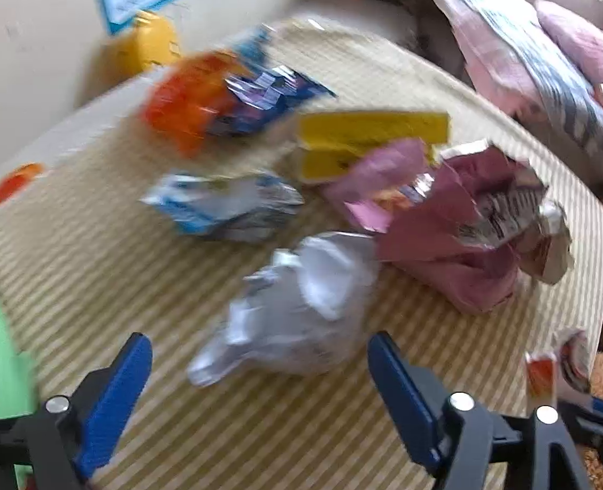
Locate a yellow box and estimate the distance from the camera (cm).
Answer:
(370,133), 21.2 cm

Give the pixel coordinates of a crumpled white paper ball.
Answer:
[301,309]

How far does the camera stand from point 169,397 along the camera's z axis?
154 mm

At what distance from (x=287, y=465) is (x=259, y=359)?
6.7 centimetres

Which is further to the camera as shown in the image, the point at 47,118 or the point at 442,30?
the point at 442,30

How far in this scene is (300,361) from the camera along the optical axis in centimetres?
14.0

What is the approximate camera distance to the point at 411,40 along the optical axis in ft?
4.280

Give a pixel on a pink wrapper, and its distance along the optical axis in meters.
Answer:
(450, 224), 0.149 meters

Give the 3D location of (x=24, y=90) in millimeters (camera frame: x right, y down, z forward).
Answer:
(-419, -248, 332)

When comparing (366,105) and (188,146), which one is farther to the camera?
(366,105)

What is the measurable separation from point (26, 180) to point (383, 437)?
340 millimetres

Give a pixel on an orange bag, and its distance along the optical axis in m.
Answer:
(188, 101), 0.237 m

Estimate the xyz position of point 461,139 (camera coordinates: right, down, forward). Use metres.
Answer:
(0.169, -0.109, 0.303)

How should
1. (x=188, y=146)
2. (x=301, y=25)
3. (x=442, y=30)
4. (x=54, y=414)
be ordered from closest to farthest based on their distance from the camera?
1. (x=54, y=414)
2. (x=188, y=146)
3. (x=301, y=25)
4. (x=442, y=30)

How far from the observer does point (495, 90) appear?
1.497 feet

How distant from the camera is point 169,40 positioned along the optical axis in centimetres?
56.2

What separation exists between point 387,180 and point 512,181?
0.260 feet

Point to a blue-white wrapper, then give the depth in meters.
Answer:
[221,208], 0.187 meters

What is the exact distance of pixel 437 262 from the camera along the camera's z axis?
188 millimetres

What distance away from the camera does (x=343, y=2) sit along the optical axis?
1.705 m

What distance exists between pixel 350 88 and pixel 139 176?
228 mm

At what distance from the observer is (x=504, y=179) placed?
0.161 m
